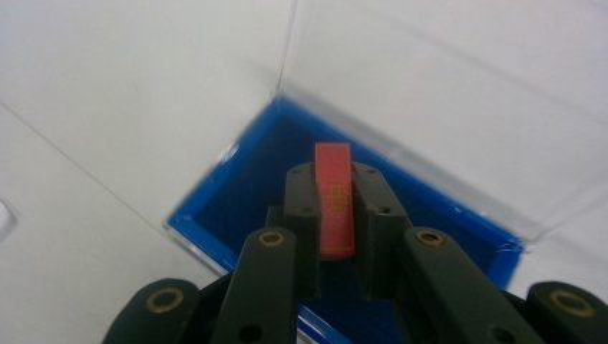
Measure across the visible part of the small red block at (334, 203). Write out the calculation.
Real size ≈ 3.7 cm
Opposite edges: (332, 142), (336, 258)
Apparent size = √((336 - 332)² + (258 - 142)²) = 116 px
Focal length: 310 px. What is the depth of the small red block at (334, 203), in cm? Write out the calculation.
Depth = focal length × real size / apparent size = 310 × 3.7 / 116 = 9.9 cm
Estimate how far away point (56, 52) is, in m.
0.19
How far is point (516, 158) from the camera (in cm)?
16.6
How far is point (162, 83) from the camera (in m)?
0.18
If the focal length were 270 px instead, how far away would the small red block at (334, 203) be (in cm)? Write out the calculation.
Depth = focal length × real size / apparent size = 270 × 3.7 / 116 = 8.6 cm
